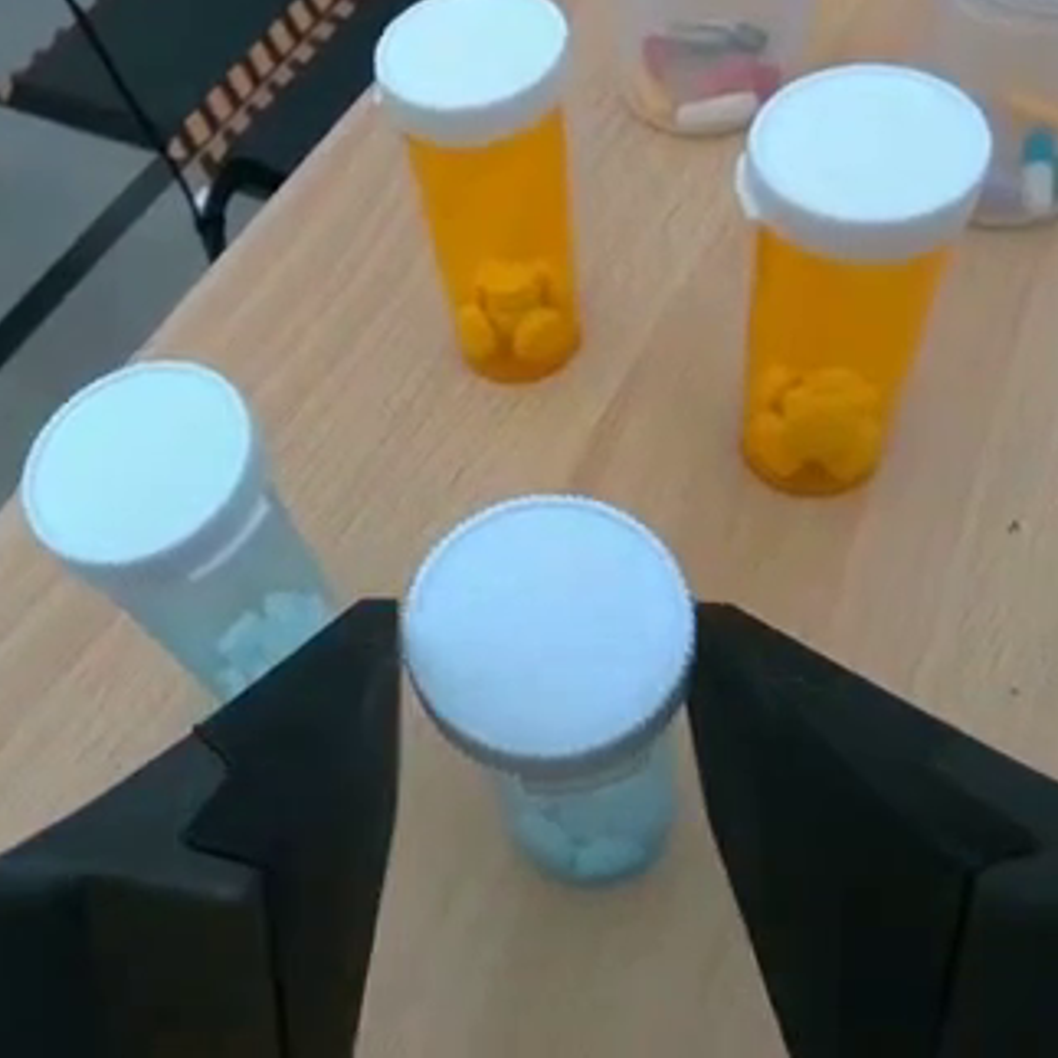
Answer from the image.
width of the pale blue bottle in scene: 2.5 centimetres
